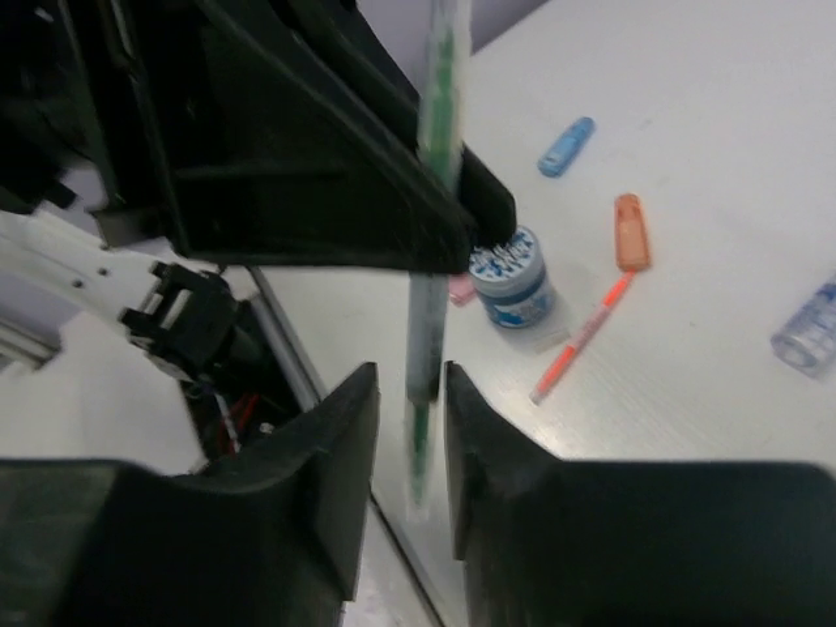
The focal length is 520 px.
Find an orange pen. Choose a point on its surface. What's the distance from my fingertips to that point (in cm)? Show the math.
Where the fingertips would meet: pixel (408, 375), depth ~ 14.9 cm
Orange pen: pixel (576, 345), depth ~ 42.5 cm
Ahead = object depth - fingertip depth = 42.5 - 14.9 = 27.6 cm
Right of the fingertips ~ 12.8 cm
Down from the fingertips ~ 1.0 cm
Distance = sqrt(ahead**2 + right**2 + down**2) = sqrt(27.6**2 + 12.8**2 + 1.0**2) = 30.4 cm
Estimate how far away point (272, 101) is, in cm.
11.9
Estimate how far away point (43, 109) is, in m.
0.174
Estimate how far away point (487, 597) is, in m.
0.065
